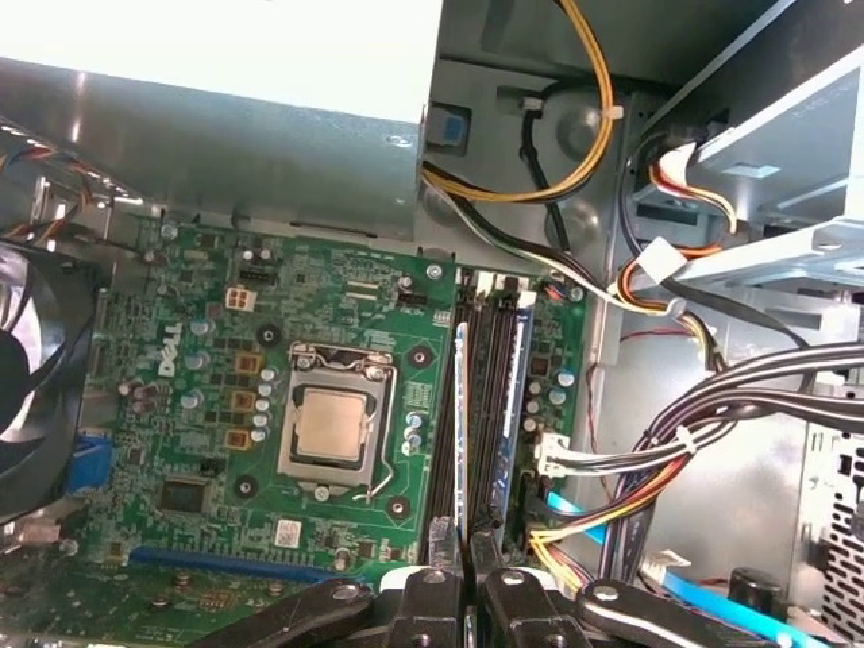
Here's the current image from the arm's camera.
For a 12 cm opening, is the CPU socket located at 340,385 narrow enough?
Yes.

